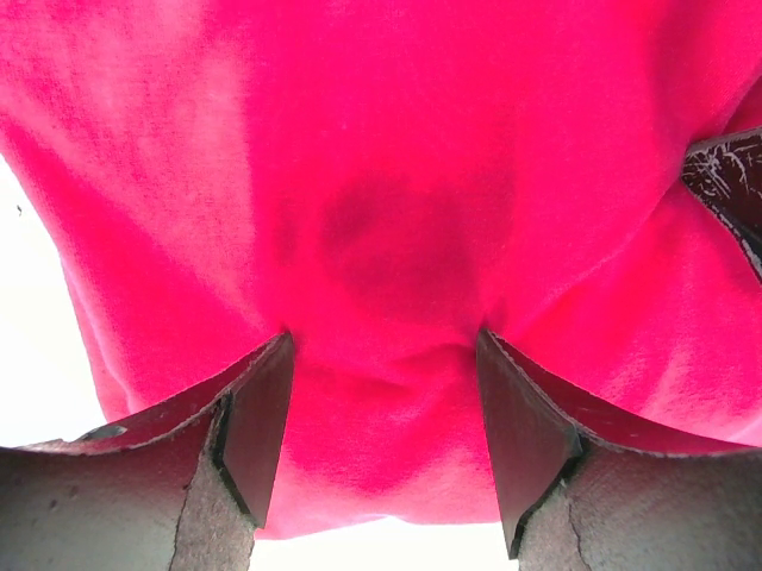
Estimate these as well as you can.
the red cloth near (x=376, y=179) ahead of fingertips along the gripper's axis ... 0.022 metres
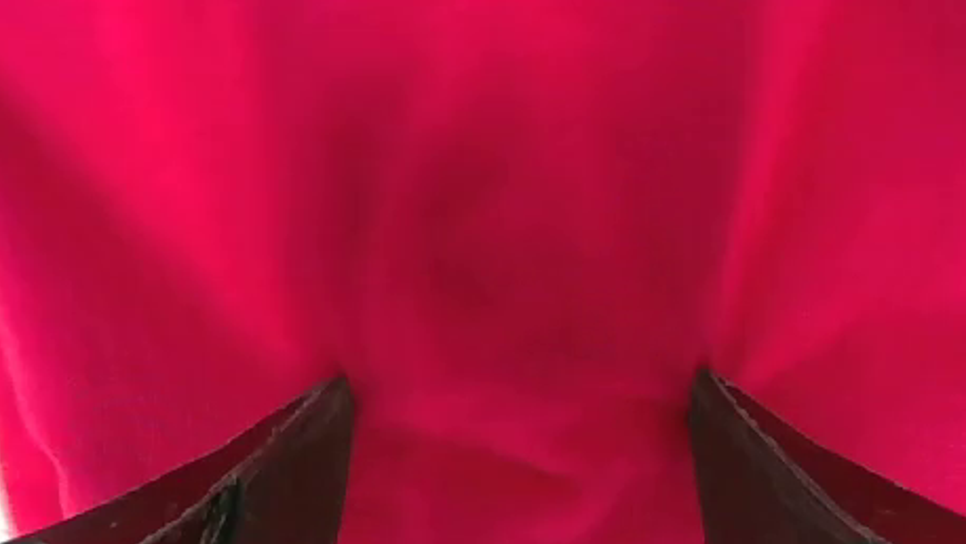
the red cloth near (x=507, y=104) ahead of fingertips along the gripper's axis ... 0.016 metres
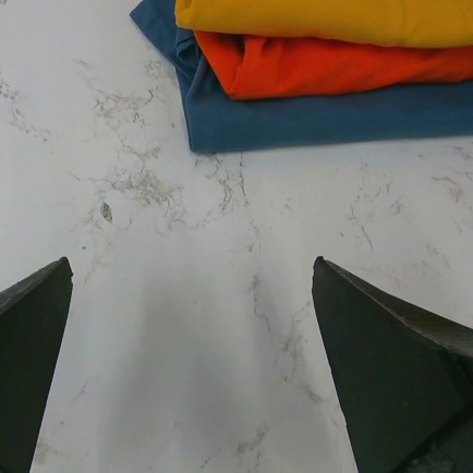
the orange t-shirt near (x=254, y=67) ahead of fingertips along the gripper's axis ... 0.132 metres
